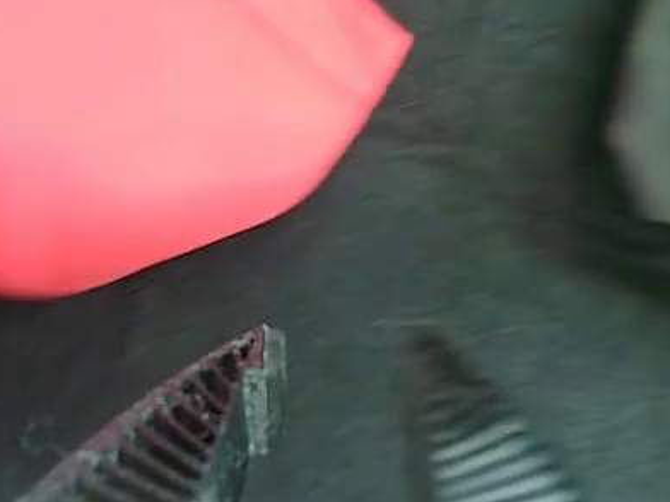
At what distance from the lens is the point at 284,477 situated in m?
0.187

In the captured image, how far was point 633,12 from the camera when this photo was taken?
189 mm

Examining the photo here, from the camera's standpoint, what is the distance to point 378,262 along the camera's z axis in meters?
0.186

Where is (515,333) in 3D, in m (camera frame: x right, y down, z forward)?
(0.044, 0.020, 0.192)

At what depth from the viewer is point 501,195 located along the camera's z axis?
18.9 centimetres

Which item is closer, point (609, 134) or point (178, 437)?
point (178, 437)

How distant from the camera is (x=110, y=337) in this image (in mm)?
179

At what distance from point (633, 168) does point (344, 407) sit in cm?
8.6

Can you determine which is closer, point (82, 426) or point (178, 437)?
point (178, 437)

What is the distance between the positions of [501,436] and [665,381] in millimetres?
114

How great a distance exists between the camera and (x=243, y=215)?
174 mm

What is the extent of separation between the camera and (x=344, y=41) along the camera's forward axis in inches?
7.02

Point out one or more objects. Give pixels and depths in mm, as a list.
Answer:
- black table (506, 215): 190 mm

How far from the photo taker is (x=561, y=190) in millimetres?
191

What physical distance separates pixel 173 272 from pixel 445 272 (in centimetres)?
6.5

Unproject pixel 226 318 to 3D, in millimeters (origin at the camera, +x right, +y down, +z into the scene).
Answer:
(-26, 16, 182)

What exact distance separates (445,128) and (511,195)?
0.023 meters
